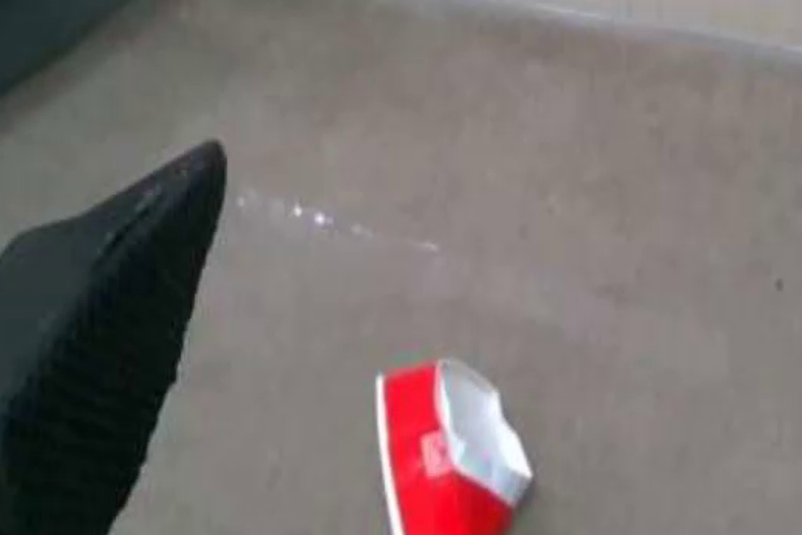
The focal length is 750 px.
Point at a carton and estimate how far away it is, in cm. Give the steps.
Position in the image: (448, 483)
Edge pixels: (385, 497), (532, 472)
Span in pixels = √((532 − 385)² + (497 − 472)²) = 149 px
Physical span ≈ 10.8 cm
Distance from the camera = focal length × physical span / span in pixels = 750 × 10.8 / 149 = 54.4 cm
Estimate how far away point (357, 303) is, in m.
0.70
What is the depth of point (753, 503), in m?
0.55
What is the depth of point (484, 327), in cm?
67.8
